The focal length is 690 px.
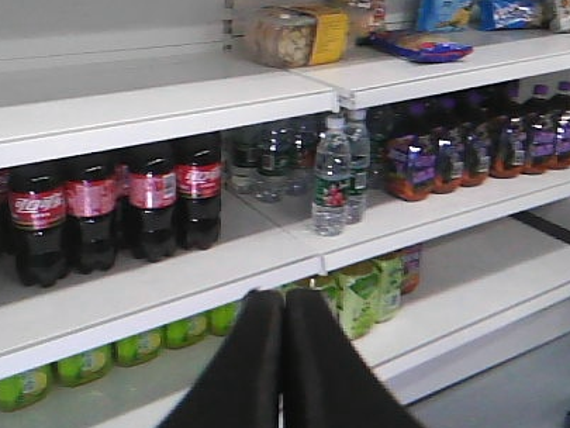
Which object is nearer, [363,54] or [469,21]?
[363,54]

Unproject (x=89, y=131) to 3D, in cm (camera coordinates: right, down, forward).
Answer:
(-24.8, -10.4, 87.9)

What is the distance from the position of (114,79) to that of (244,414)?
1064 millimetres

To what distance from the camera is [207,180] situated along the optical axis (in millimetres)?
1146

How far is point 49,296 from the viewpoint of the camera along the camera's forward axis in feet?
3.490

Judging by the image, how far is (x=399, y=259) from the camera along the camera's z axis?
1.416 metres

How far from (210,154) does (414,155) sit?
44.4 centimetres

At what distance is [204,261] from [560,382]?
3.007 feet

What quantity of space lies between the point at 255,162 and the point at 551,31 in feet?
2.589

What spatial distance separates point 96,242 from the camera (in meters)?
1.099

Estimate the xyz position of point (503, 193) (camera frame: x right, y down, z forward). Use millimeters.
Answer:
(463, -44, 1491)

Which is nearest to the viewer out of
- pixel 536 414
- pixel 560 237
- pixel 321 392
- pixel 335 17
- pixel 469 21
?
pixel 321 392

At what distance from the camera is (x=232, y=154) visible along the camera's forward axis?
1.395 metres

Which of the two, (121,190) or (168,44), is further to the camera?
(168,44)

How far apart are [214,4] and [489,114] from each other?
2.084 feet

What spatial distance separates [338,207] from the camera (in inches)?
49.32

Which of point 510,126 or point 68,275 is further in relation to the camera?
point 510,126

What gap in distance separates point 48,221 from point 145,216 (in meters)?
0.151

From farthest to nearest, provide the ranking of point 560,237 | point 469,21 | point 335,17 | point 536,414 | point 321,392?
point 560,237, point 469,21, point 536,414, point 335,17, point 321,392

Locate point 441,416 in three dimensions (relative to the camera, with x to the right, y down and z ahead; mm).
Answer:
(322, 417, 1485)

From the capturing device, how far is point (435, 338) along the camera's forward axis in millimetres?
1444

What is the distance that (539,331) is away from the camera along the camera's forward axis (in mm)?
1695

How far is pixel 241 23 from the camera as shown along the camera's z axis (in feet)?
4.327
